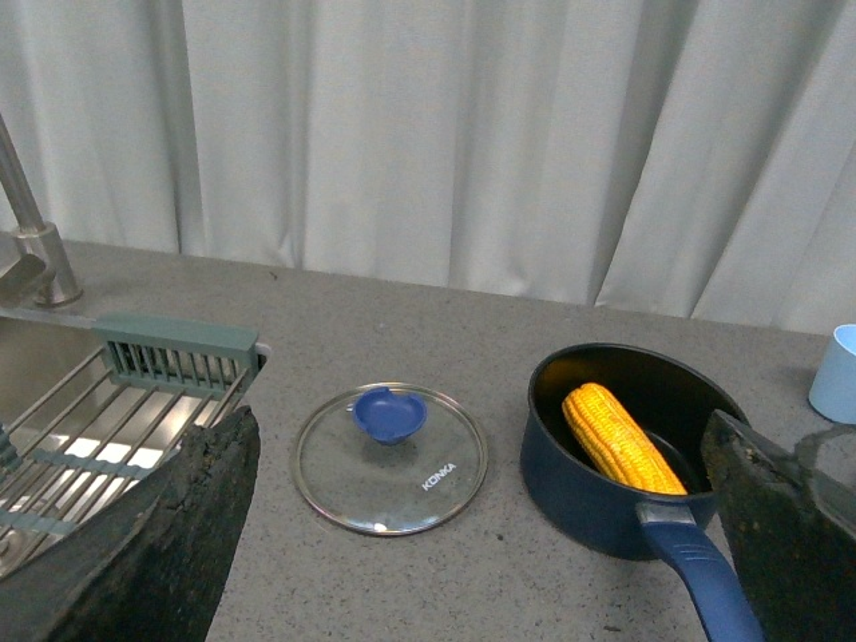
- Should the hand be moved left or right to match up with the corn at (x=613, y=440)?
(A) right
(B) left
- A
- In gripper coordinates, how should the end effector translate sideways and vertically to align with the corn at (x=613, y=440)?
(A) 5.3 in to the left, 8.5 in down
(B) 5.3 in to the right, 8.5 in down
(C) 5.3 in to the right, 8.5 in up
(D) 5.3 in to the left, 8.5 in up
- B
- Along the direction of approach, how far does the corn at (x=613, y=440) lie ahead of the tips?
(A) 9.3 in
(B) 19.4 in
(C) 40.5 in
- A
